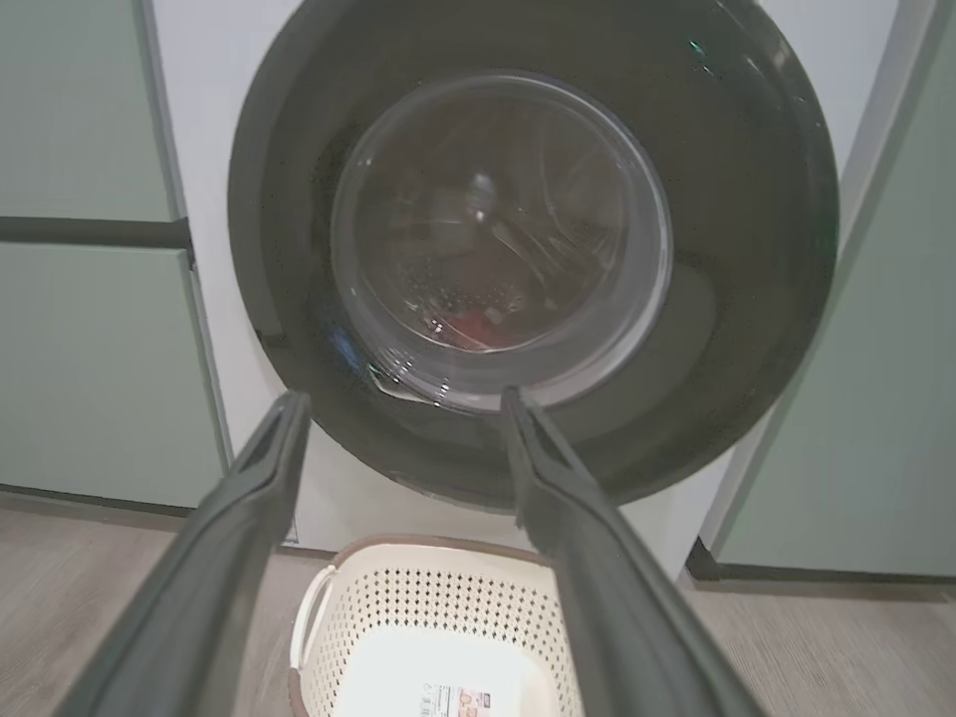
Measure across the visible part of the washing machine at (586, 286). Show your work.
Physical size: about 55.2 cm
Endpoints: (199, 286), (829, 286)
Apparent size = 829 - 199 = 630 px
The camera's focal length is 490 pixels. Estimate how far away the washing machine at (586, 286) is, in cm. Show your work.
Depth = focal length * physical size / apparent size = 490 * 55.2 / 630 = 42.9 cm
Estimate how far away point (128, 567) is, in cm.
73.4
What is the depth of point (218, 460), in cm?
65.0
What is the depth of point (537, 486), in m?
0.078
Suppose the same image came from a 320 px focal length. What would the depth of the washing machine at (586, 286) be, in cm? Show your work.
Depth = focal length * physical size / apparent size = 320 * 55.2 / 630 = 28.0 cm
